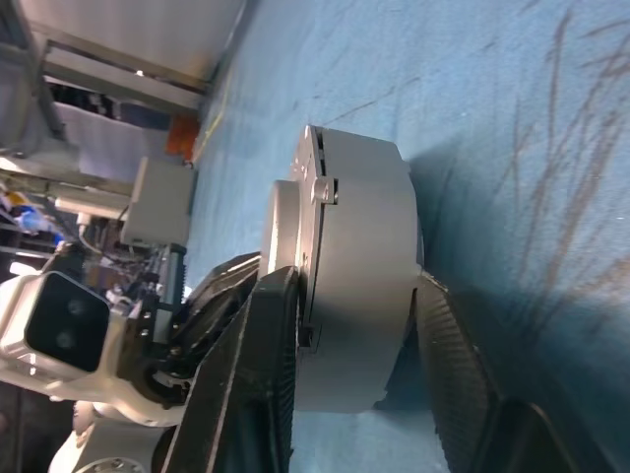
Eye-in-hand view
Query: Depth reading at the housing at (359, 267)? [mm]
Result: Roughly 90 millimetres.
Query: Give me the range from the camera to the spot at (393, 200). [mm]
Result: Looks like 97 millimetres.
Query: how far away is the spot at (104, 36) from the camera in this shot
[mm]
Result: Approximately 852 millimetres.
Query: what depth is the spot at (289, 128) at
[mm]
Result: Its depth is about 318 millimetres.
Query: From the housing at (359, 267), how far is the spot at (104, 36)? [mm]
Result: Looks like 1002 millimetres.
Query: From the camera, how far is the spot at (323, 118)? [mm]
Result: Its depth is about 255 millimetres.
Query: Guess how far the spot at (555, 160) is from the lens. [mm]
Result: Its depth is about 97 millimetres.
